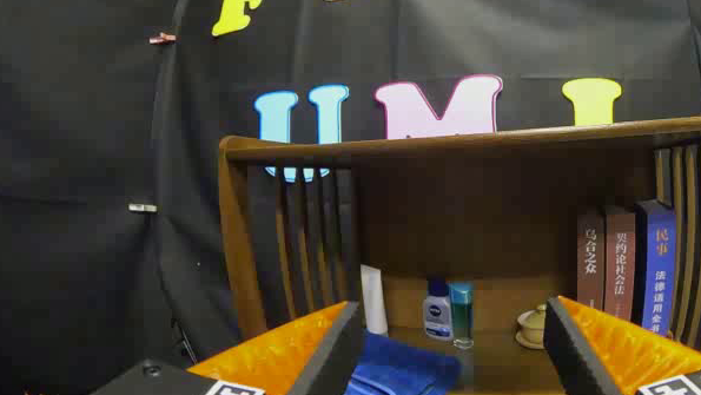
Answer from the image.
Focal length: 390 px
Give the depth of point column 246, row 237 relative to the camera. Answer: about 0.427 m
What's the as-the-crow-flies distance from point column 451, row 125 to point column 210, row 34? Answer: about 0.969 m
Tell me how far into the scene point column 451, row 125 sits, measured from the camera. Answer: about 0.908 m
Does point column 194, row 315 fall at a range of less than 2.1 m from the camera? Reply YES or NO. Answer: YES
